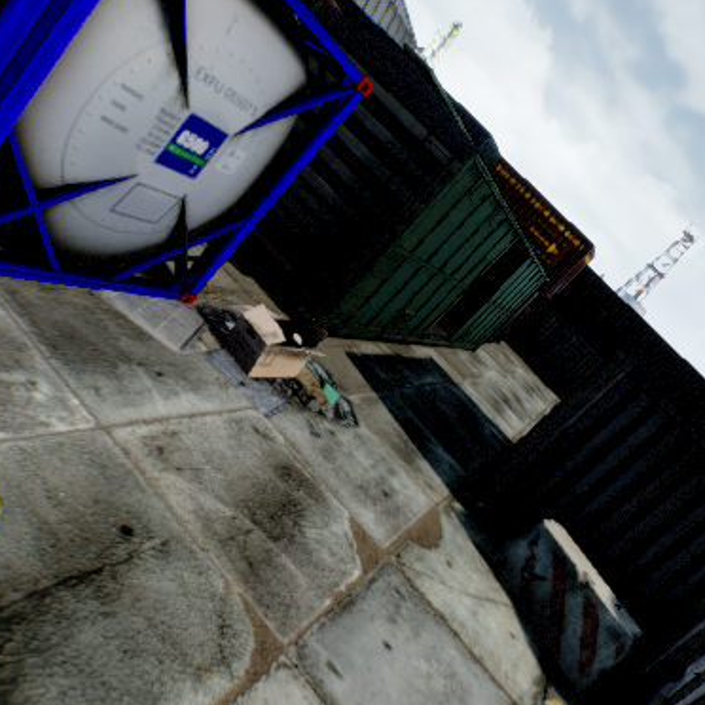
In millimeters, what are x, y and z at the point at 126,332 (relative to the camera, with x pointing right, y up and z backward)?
(-1925, 152, -5642)

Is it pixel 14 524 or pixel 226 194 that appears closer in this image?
pixel 14 524

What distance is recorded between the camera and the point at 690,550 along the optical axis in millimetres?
7047

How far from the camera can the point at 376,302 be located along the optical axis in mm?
9910

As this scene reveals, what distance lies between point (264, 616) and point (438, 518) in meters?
3.66

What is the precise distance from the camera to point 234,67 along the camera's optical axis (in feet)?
16.6

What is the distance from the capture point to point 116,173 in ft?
16.5

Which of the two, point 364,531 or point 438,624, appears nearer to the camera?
point 438,624

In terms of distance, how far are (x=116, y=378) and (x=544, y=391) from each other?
2585cm

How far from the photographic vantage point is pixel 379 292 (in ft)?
31.8

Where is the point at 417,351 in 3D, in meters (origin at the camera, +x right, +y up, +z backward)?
(1.58, -0.01, -13.92)

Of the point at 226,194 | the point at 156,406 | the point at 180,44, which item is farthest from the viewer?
the point at 226,194

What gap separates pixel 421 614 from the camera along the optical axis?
5291mm

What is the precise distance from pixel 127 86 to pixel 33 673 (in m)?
3.70

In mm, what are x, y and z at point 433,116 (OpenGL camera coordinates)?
(1152, 3188, -8371)

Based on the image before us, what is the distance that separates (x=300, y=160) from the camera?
6429 millimetres

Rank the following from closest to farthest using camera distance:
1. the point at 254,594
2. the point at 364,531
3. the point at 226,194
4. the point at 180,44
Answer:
the point at 254,594
the point at 180,44
the point at 364,531
the point at 226,194

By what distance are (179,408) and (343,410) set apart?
291cm

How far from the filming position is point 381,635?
4.67m

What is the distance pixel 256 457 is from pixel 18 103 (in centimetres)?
305

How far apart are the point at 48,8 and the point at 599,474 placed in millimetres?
7106

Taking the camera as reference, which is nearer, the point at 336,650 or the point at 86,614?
the point at 86,614

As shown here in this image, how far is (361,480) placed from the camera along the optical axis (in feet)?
21.6
